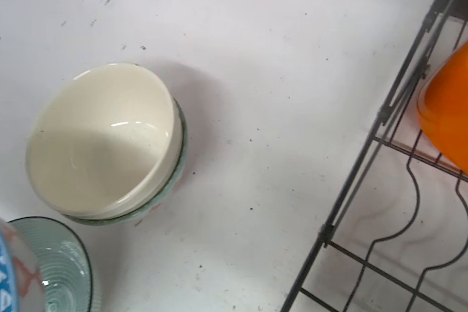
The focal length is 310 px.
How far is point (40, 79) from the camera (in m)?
0.357
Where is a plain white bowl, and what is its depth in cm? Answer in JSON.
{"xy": [107, 133], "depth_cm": 27.6}
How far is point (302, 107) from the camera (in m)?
0.300
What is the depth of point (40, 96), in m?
0.347
